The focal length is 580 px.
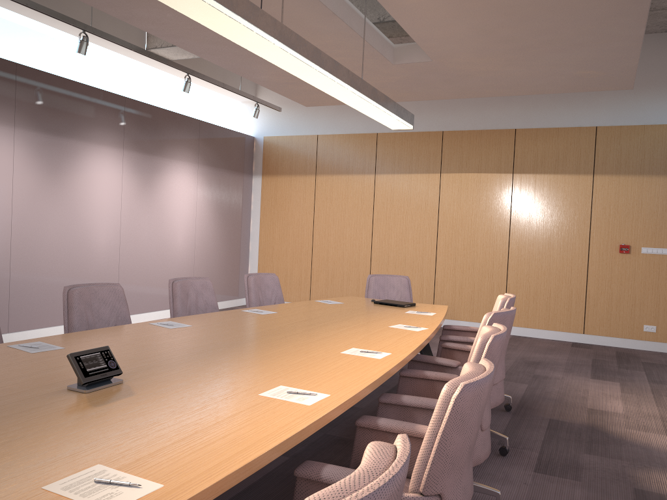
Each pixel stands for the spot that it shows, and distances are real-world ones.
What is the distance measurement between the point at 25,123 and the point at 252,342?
15.2 feet

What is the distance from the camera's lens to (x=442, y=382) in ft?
10.7

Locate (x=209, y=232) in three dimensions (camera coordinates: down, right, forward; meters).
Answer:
(-0.29, -2.01, 9.38)

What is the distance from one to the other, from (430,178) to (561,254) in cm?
223

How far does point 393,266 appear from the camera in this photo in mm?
9314

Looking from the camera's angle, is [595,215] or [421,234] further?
[421,234]

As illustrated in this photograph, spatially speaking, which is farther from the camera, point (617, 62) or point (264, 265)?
point (264, 265)

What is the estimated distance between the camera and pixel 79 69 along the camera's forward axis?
7.30 metres

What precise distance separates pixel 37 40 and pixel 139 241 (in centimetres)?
274

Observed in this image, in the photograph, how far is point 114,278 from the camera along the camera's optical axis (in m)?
7.60

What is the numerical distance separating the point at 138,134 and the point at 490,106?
510cm

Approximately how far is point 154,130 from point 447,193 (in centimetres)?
442

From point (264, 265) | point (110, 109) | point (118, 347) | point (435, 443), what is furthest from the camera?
point (264, 265)

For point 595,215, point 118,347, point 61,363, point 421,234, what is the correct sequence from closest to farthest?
point 61,363, point 118,347, point 595,215, point 421,234

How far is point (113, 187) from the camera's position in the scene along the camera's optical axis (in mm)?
7488

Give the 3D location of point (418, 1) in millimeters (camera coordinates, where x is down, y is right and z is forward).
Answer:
(-1803, 617, 4192)

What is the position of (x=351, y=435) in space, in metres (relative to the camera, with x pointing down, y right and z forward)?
(1.28, 0.12, 3.97)

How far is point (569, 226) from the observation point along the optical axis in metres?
8.19

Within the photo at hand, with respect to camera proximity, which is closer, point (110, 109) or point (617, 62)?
point (617, 62)

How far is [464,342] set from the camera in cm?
449

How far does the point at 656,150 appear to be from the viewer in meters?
7.73

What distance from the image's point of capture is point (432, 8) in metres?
4.31

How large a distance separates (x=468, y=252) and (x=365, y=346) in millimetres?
5840
